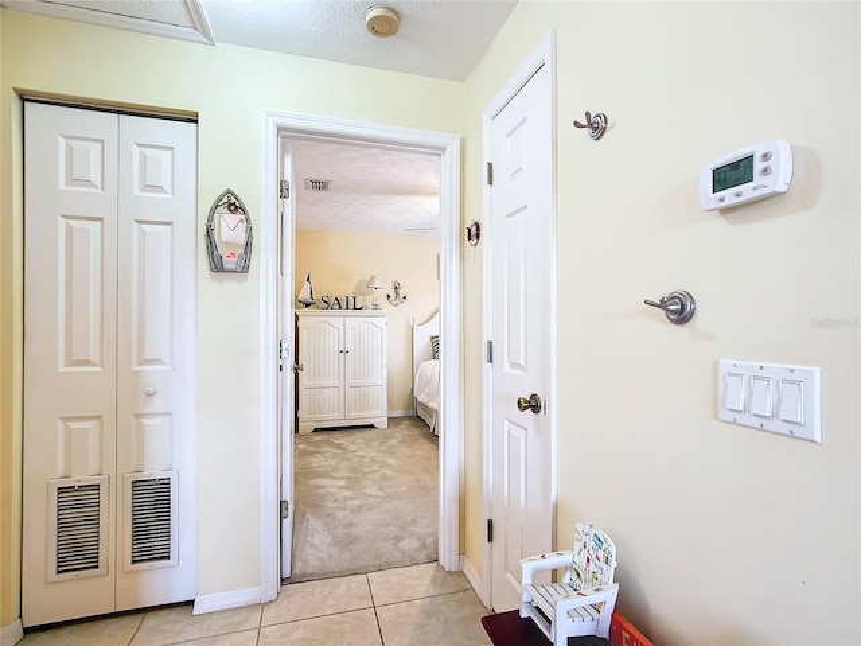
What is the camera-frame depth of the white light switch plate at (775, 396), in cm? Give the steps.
Edges: (717, 400), (821, 400)
Real span parallel to the image plane: about 17.0 cm
Span in the image = 821 - 717 = 104 px
Focal length: about 410 px
Distance from the camera = focal length * real span / span in the image = 410 * 17.0 / 104 = 67.0 cm
